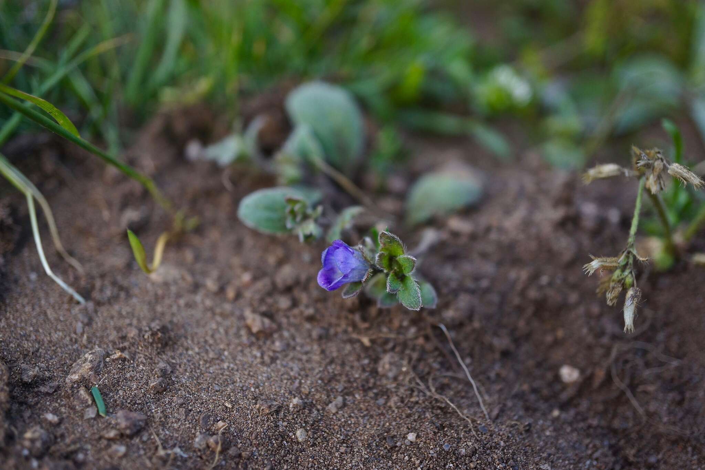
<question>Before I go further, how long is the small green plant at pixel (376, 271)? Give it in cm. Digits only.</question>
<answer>2.5</answer>
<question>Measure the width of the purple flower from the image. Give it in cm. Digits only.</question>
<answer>1.1</answer>
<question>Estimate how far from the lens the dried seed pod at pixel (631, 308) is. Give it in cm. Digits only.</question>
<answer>14.1</answer>
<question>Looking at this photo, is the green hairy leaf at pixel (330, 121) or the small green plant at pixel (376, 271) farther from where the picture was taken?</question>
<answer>green hairy leaf</answer>
